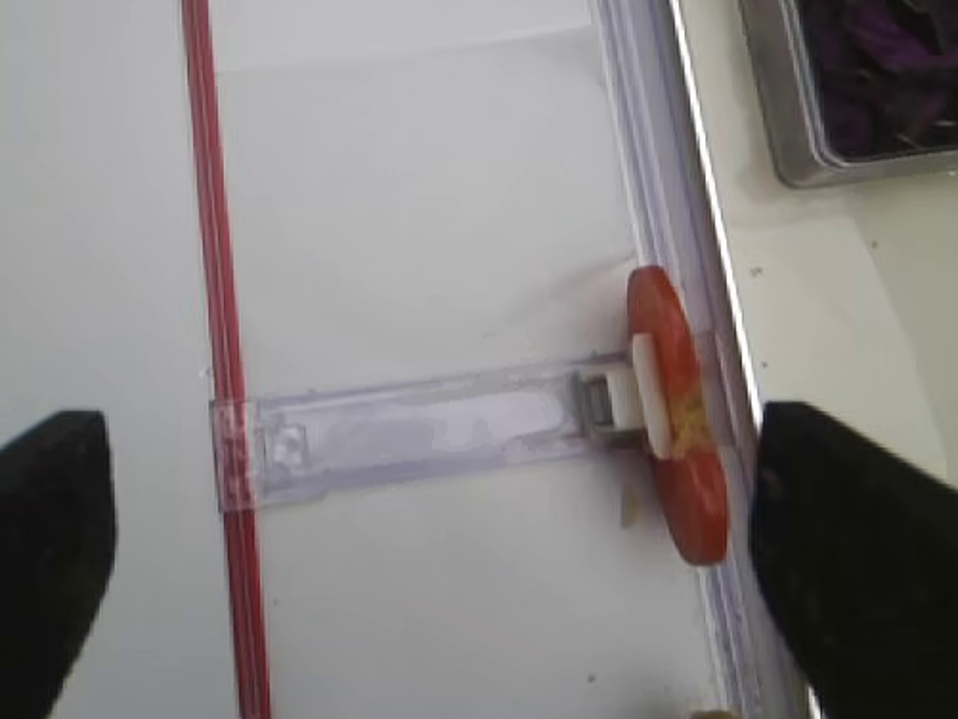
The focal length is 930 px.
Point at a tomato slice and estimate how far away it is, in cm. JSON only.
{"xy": [691, 482], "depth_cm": 28.7}
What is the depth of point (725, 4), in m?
0.38
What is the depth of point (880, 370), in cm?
34.9
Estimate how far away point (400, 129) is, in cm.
36.4
